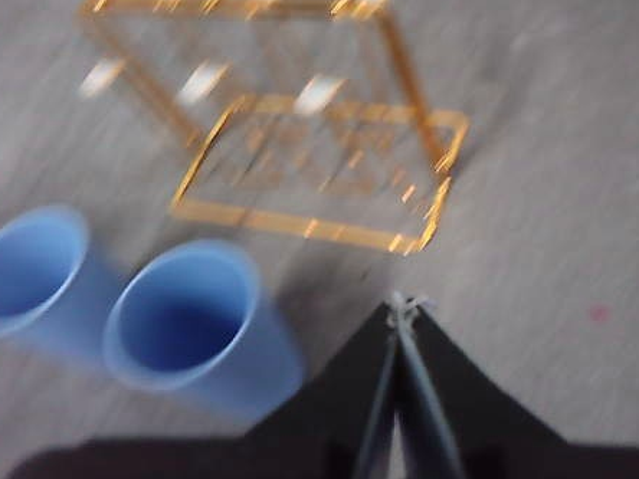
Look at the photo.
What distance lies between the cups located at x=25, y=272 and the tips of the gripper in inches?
15.6 in
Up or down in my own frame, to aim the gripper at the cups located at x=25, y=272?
down
